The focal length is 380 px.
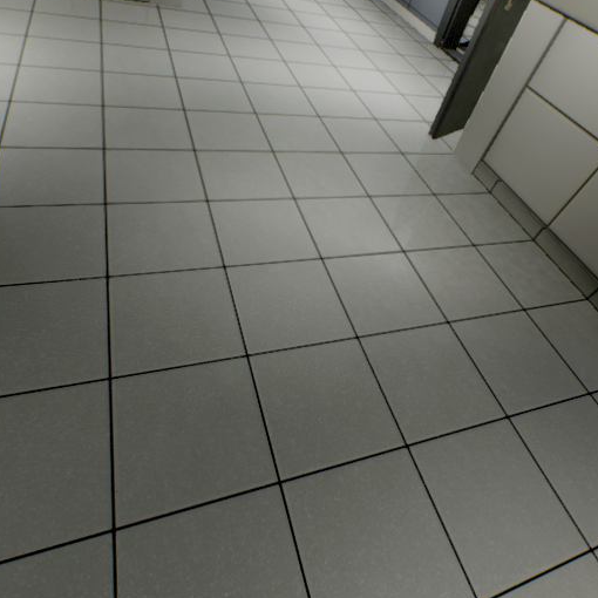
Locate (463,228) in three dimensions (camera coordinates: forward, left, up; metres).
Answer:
(2.38, -1.04, 0.44)

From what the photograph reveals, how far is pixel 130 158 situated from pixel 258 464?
186 cm

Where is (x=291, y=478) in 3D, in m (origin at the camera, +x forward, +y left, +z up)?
(1.23, 0.02, -0.61)

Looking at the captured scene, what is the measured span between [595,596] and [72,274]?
2253 millimetres

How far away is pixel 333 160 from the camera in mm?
2619

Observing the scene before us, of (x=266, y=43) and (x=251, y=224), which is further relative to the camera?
(x=266, y=43)

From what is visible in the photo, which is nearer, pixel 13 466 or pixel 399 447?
pixel 13 466

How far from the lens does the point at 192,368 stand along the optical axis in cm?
143

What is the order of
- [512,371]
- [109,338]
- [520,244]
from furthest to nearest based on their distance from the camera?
1. [520,244]
2. [512,371]
3. [109,338]

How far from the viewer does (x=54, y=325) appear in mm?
1450

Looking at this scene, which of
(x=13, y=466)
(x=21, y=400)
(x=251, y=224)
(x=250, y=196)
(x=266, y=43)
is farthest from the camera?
(x=266, y=43)

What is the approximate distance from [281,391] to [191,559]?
606 millimetres

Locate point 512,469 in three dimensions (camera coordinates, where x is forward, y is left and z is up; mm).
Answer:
(1388, -822, -658)

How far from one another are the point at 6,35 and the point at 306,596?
156 inches

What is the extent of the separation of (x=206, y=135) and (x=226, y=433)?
1.99 m

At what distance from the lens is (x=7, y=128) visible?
2188mm

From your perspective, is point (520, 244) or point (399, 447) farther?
point (520, 244)

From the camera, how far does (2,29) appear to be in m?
2.94

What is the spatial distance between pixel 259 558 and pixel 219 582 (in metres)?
0.12

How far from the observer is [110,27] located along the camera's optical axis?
3.34 metres

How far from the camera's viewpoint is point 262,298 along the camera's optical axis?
1.72 meters

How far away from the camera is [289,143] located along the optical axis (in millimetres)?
2649

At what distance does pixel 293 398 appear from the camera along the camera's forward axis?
1425 mm
